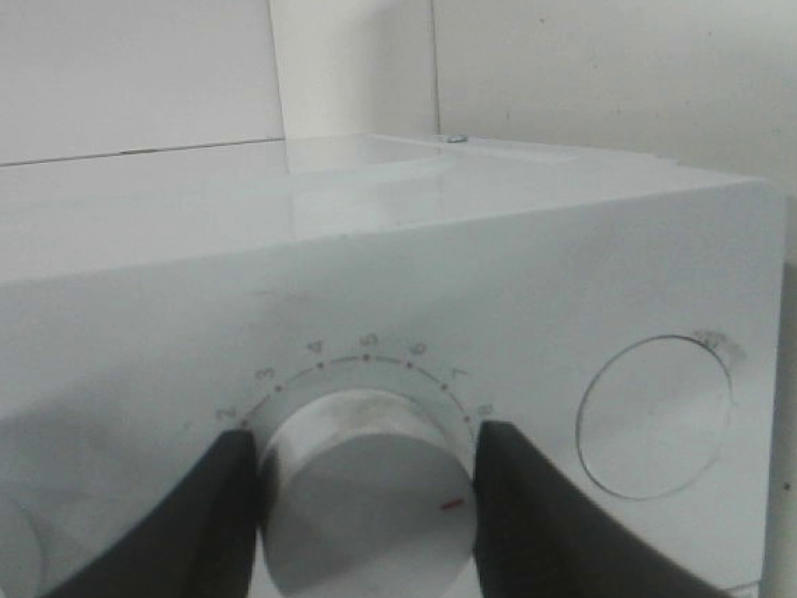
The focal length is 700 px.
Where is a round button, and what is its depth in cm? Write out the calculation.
Position in the image: (650, 430)
Endpoints: (653, 337), (653, 499)
Apparent span = 499 - 337 = 162 px
Physical span ≈ 3.4 cm
Depth = focal length × physical span / apparent span = 700 × 3.4 / 162 = 14.7 cm
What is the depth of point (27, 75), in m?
0.674
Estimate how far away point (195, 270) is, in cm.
11.5
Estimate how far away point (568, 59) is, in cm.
24.8
